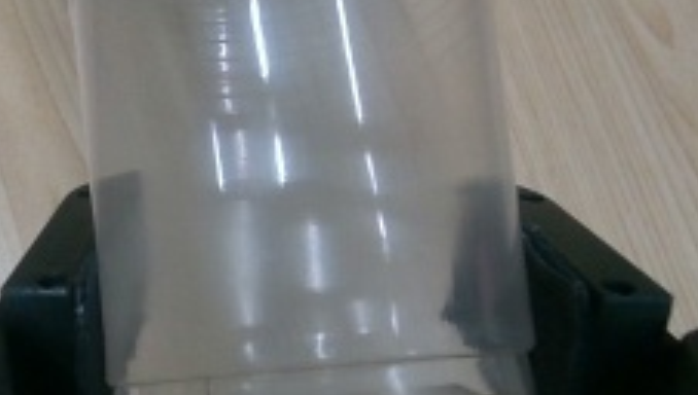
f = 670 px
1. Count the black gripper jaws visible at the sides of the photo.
There are two black gripper jaws, one on each side.
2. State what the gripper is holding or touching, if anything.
A clear, see-through plastic container, possibly a cup, is between the gripper's jaws.
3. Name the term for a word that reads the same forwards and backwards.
A palindrome
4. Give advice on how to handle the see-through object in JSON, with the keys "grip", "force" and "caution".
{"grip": "hold it evenly from both sides", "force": "gentle", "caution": "avoid squeezing hard, as thin walls may bend or crack"}
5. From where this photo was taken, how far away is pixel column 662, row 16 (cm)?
About 26.7 centimetres.
